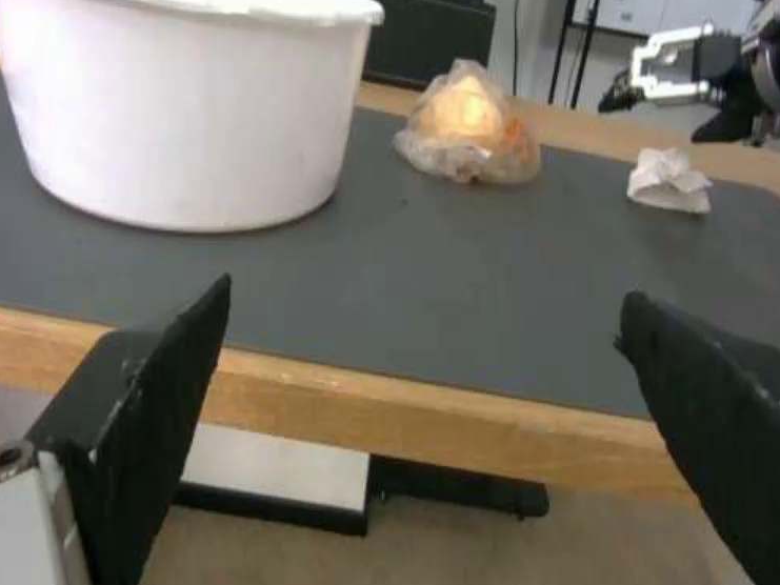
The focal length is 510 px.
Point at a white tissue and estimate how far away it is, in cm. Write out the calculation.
Position in the image: (664, 181)
Edges: (632, 172), (710, 185)
Size in pixels = √((710 − 632)² + (185 − 172)²) = 79 px
Actual size ≈ 6.4 cm
Distance from the camera = focal length × actual size / size in pixels = 510 × 6.4 / 79 = 41.3 cm
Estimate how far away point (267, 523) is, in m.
1.133
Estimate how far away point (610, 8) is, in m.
2.584
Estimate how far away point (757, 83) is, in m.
0.403
